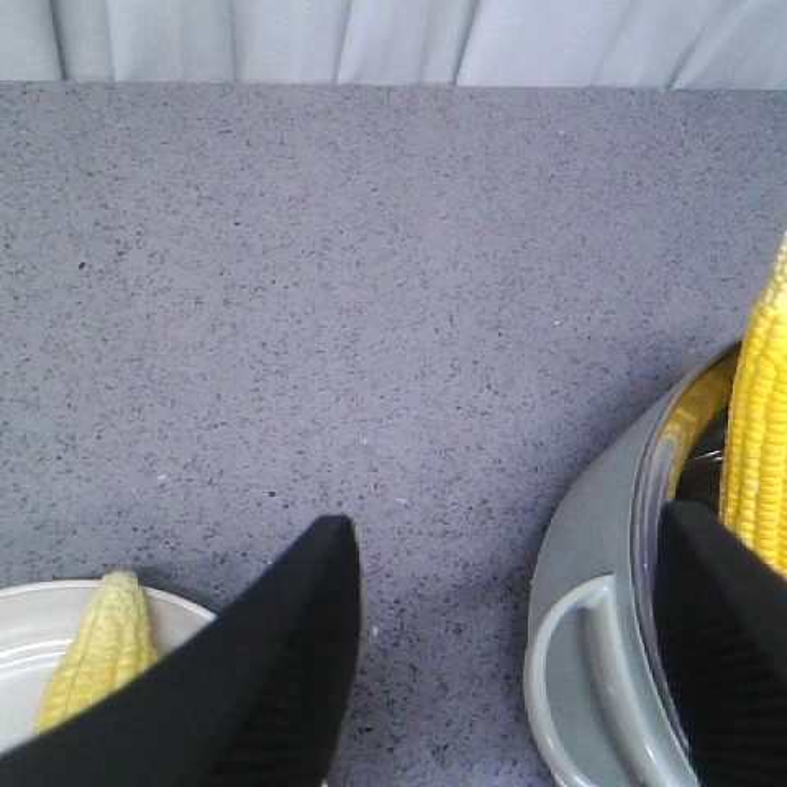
How far are you from the white plate? Measure from the fingertips. (in mm)
=> 271 millimetres
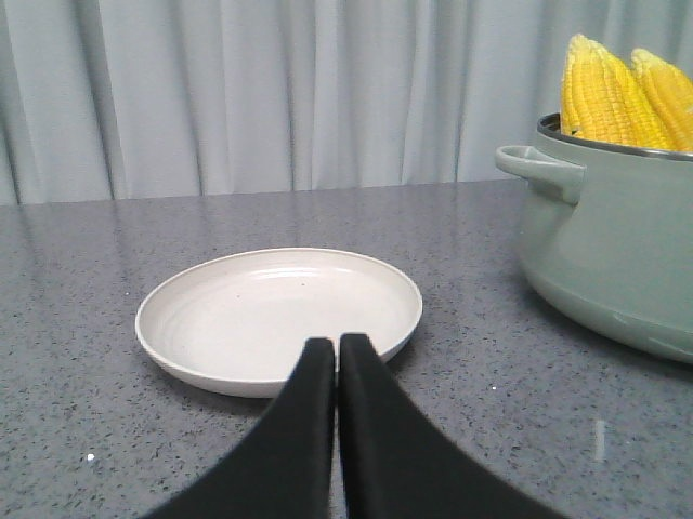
How far are you from the white plate? Measure from the fingertips. (in mm)
=> 286 millimetres
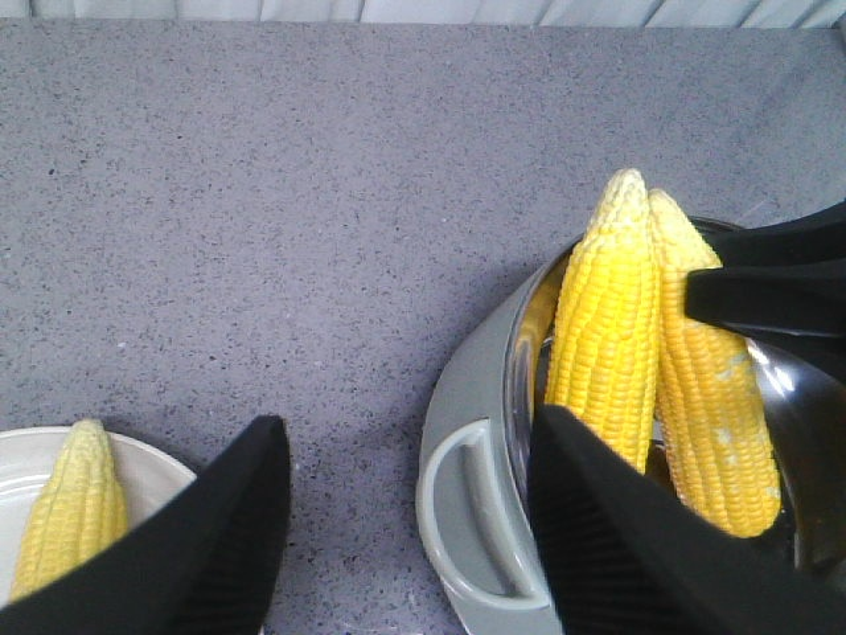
How far are you from the white plate? Measure from the fingertips. (in mm)
=> 246 millimetres
